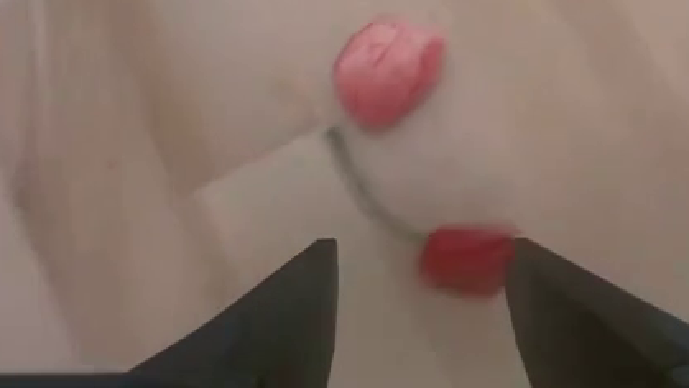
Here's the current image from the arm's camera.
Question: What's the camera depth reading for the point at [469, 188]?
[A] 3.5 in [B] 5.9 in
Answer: B

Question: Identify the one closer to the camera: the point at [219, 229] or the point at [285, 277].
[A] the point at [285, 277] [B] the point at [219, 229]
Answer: A

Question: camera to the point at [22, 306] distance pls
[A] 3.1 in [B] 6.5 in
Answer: B

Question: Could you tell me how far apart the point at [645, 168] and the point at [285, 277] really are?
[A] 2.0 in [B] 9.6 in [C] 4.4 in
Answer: C

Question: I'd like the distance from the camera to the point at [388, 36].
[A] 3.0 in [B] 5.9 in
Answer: B

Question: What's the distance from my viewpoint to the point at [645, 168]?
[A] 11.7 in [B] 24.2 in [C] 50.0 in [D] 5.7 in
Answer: D

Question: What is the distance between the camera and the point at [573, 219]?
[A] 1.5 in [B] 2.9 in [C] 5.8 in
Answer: C

